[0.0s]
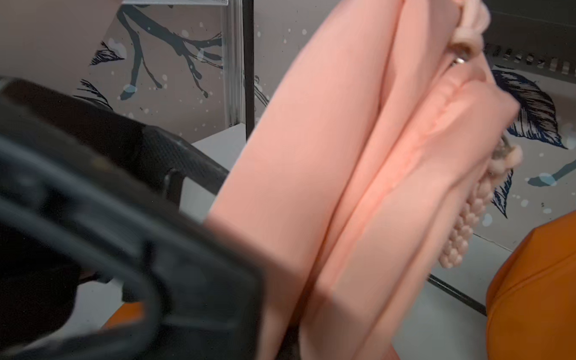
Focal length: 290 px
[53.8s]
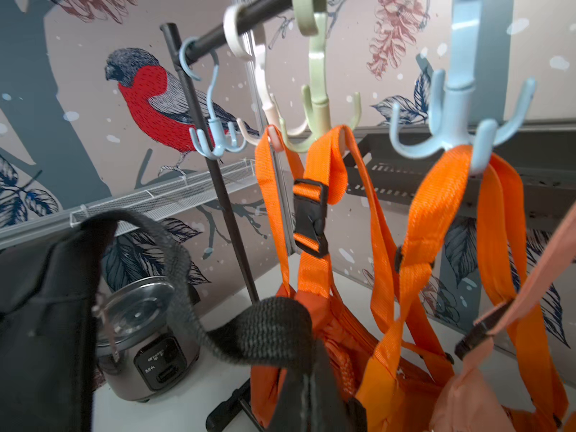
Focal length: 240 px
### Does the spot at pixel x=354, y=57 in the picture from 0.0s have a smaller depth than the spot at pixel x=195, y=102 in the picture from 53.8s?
yes

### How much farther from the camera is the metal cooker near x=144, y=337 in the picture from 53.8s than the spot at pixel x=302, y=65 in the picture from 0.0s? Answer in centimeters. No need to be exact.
40 cm

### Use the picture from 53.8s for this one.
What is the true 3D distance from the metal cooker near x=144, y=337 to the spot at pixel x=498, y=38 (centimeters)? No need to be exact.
77 cm

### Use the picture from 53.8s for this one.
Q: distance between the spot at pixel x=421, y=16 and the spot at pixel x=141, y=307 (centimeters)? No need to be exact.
79 cm

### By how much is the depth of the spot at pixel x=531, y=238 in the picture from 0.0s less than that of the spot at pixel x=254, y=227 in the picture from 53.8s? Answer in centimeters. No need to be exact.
63 cm

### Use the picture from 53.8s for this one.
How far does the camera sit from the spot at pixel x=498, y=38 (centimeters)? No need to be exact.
35 cm

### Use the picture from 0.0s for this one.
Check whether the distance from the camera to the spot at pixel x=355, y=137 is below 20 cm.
yes

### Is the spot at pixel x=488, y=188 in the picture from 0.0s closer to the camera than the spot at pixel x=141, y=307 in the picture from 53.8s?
yes

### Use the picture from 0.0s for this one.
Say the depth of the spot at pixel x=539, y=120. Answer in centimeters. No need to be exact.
49 cm

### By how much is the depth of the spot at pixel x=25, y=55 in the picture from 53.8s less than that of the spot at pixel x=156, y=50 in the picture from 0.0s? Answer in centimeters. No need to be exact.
20 cm

